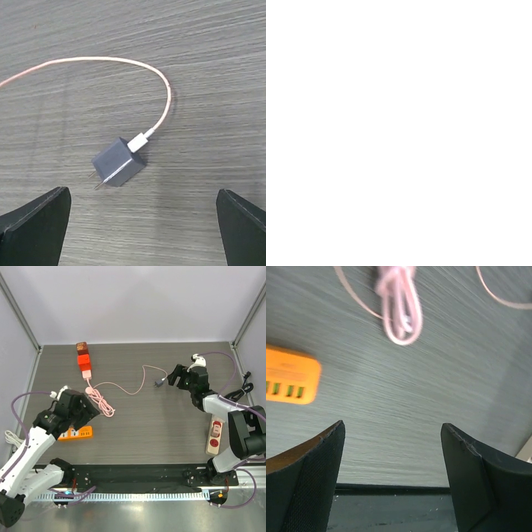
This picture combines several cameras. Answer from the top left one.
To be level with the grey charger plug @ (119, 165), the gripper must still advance 71 mm.
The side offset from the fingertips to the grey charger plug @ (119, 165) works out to 21 mm left.
